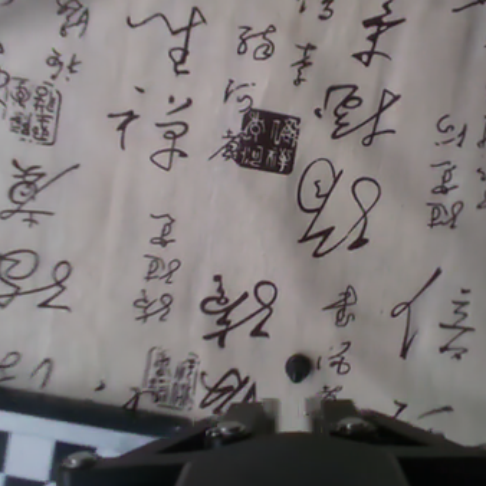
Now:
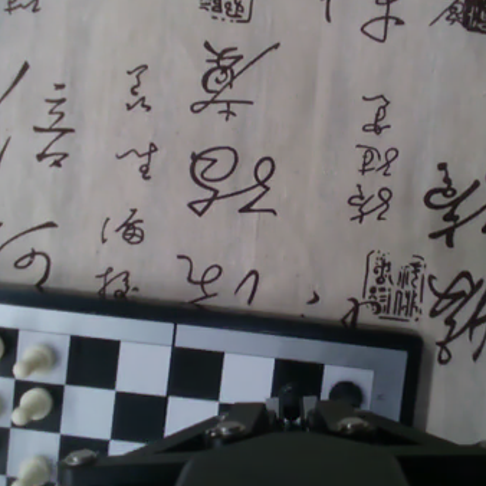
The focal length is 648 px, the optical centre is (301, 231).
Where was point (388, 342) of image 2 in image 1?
[161, 429]
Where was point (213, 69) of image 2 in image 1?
[19, 183]
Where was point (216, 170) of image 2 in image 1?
[19, 269]
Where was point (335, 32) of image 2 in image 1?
[128, 159]
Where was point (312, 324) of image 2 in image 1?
[94, 409]
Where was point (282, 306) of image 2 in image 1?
[72, 391]
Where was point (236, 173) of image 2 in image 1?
[36, 273]
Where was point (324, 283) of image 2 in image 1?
[110, 373]
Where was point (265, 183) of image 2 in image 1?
[62, 283]
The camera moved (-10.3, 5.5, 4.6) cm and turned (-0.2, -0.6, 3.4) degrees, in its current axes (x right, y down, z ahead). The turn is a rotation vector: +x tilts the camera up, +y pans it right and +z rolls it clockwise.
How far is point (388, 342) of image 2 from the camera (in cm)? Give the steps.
Same point in image 1: (161, 429)
Lens distortion: small
Without the rotation = (161, 429) rotated by (0.2, 0.6, -3.4) degrees = (180, 434)
Parallax in x = 180 - 388 = -208 px
Pixels from centre = 180 - 301 = -121 px
Depth = (focal length × move right - pixels from centre × move ahead) / parallax = (648 × (-10.3) - (-121) × 4.6) / (-208) = (-6674.4 - (-556.6)) / (-208) = -6117.8 / (-208) = 29.4 cm
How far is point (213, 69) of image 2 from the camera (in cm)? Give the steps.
Same point in image 1: (19, 183)
Lens distortion: small
Without the rotation = (19, 183) rotated by (0.2, 0.6, -3.4) degrees = (25, 197)
Parallax in x = 25 - 213 = -188 px
Pixels from centre = 25 - 301 = -276 px
Depth = (focal length × move right - pixels from centre × move ahead) / parallax = (648 × (-10.3) - (-276) × 4.6) / (-188) = (-6674.4 - (-1269.6)) / (-188) = -5404.8 / (-188) = 28.7 cm
